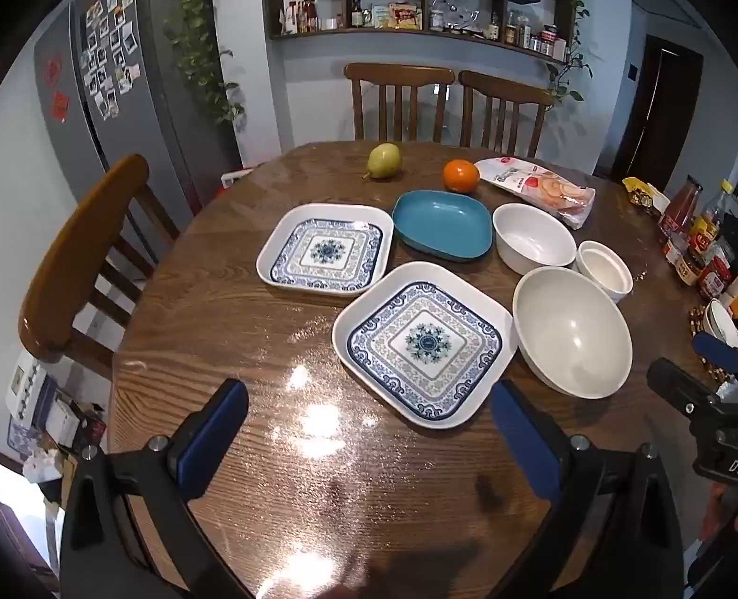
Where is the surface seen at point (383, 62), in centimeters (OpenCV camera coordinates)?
(5.9, -106.9, 97.7)

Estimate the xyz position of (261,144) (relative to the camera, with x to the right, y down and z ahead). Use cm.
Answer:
(-52.3, -74.9, 118.2)

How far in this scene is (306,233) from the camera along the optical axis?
0.366 metres

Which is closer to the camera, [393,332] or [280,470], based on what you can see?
[280,470]

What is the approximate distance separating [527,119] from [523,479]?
1.495m

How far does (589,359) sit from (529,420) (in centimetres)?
23.3

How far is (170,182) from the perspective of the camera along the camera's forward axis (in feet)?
2.845

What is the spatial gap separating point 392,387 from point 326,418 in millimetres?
62

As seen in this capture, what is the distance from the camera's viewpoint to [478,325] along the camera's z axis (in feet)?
0.904

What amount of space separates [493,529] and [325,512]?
0.134 m

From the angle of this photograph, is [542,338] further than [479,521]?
Yes

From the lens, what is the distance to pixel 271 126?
1110 mm

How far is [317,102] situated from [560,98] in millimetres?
1164

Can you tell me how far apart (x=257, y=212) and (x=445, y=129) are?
1.165m

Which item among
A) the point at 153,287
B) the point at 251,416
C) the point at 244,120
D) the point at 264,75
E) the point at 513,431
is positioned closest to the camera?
the point at 513,431

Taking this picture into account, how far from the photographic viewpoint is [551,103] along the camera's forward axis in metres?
0.843

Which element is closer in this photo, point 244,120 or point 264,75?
point 264,75

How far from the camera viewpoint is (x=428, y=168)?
48.8cm

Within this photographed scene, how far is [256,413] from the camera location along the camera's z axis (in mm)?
225

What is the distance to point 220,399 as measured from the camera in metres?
0.088

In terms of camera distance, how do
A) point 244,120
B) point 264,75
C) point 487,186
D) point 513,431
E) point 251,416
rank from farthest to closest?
1. point 244,120
2. point 264,75
3. point 487,186
4. point 251,416
5. point 513,431

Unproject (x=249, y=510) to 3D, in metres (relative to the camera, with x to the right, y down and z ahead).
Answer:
(-0.096, 0.169, 0.170)

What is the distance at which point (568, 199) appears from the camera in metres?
0.355
